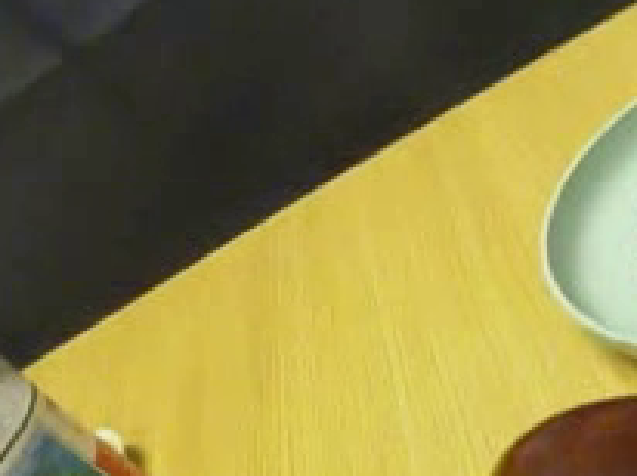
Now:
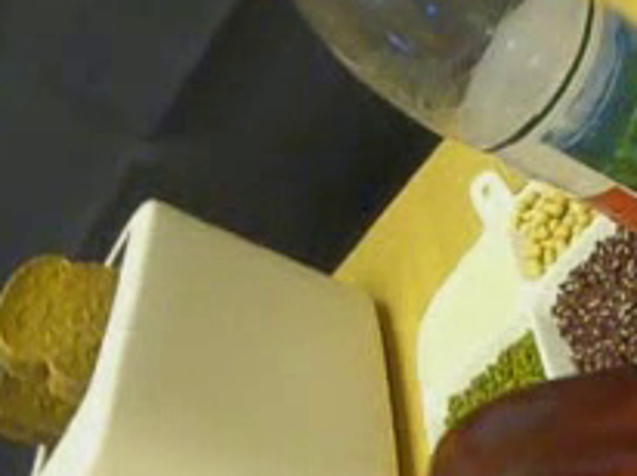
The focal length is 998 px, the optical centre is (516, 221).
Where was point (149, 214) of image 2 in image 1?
out of view
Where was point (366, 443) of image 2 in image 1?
out of view
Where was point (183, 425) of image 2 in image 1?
out of view
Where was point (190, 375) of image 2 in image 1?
out of view
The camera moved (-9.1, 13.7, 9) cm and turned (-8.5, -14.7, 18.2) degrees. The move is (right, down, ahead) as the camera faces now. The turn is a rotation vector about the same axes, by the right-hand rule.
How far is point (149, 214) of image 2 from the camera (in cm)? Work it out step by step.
Match in image 1: out of view, so can't triangulate
Depth ≈ 50.4 cm
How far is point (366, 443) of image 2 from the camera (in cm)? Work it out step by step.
Match in image 1: out of view, so can't triangulate
Depth ≈ 46.1 cm
